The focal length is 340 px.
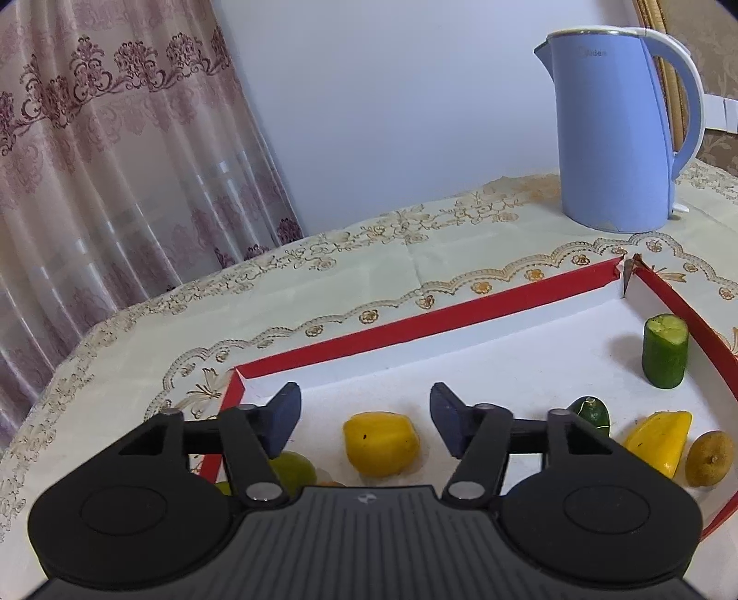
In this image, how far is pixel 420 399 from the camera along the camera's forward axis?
0.704 ft

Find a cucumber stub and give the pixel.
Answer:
[665, 351]

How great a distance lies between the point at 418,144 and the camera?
1.01m

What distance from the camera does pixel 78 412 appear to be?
32.6 centimetres

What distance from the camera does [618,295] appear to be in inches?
8.58

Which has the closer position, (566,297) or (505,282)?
(566,297)

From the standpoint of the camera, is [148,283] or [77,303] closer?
[77,303]

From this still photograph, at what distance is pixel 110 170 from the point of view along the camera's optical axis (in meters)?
0.67

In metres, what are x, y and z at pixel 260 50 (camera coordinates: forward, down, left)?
(0.906, -0.880, 0.365)

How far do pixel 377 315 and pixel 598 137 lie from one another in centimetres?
30.2

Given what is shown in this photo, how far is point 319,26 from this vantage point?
0.83m

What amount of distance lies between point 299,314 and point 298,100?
97.1 centimetres

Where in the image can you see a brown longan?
(708, 457)

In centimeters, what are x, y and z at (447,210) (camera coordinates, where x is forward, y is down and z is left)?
(48.1, -14.0, -11.7)

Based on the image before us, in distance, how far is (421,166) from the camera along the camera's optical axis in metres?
1.05

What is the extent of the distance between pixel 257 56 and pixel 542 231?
3.692ft

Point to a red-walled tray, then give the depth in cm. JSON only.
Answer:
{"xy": [415, 327], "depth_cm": 23.5}

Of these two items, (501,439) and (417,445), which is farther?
(417,445)

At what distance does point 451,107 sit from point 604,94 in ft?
2.58

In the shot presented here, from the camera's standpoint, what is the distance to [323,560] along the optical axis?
0.04 meters
